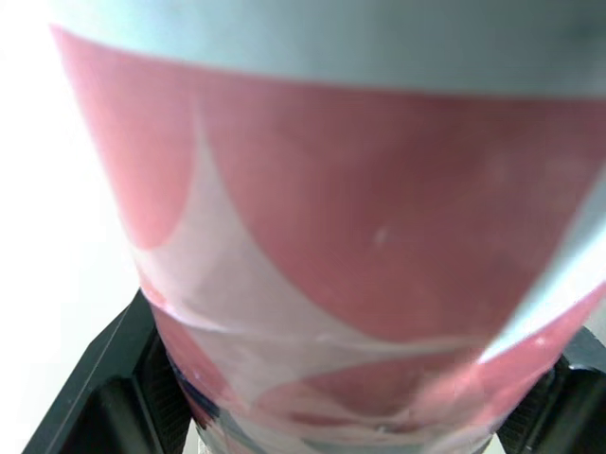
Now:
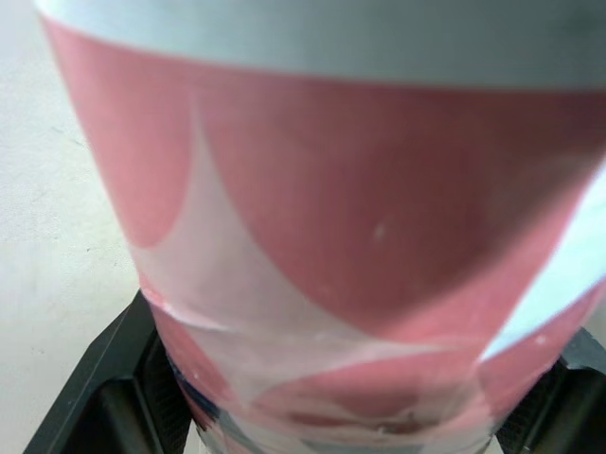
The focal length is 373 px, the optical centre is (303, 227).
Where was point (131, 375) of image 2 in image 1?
on the gripper
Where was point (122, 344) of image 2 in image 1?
on the gripper
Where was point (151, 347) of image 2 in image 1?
on the gripper
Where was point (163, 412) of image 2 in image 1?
on the gripper
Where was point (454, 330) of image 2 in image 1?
moved
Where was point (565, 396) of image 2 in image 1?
on the gripper
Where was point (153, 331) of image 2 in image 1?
on the gripper
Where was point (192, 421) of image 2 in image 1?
on the gripper
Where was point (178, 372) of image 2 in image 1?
on the gripper
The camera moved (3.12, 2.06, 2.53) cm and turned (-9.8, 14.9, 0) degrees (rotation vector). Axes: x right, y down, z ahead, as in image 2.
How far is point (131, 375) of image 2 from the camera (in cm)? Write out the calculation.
Same point in image 1: it moves with the camera, so can't triangulate
Depth by eye ≈ 6.2 cm
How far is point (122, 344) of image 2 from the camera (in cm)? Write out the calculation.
Same point in image 1: it moves with the camera, so can't triangulate
Depth by eye ≈ 6.6 cm
